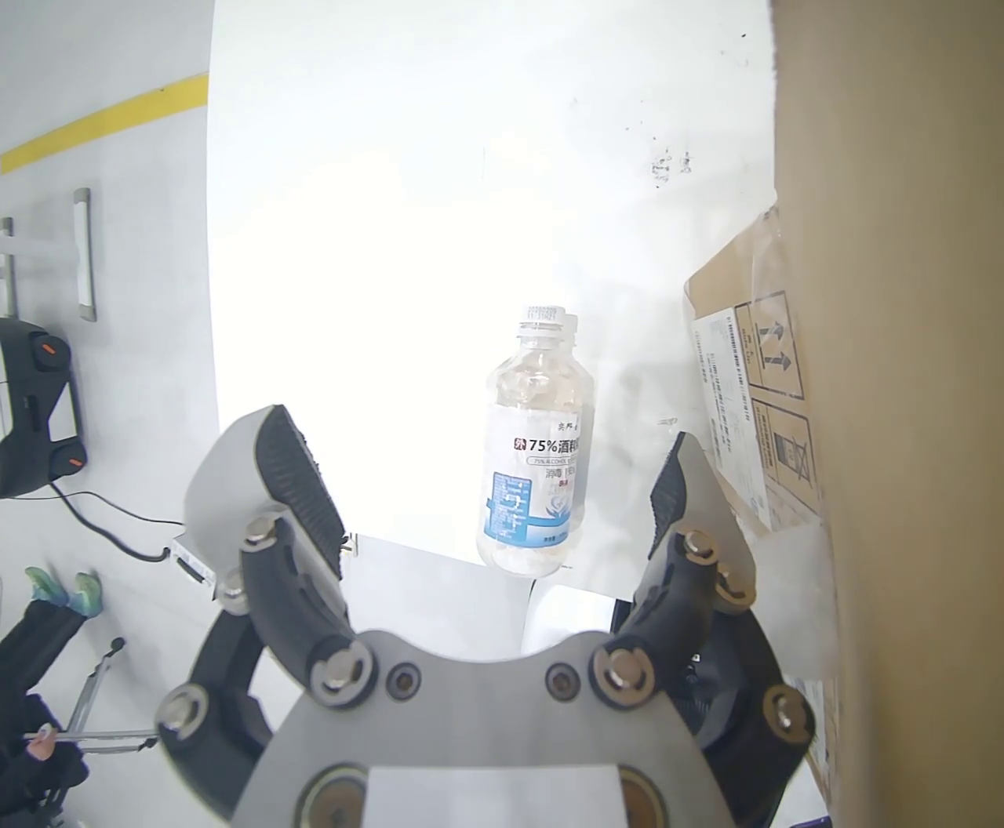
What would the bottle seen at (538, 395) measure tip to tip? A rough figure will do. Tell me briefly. It measures roughly 0.18 m.
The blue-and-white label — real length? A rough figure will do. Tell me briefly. Best guess, 0.09 m.
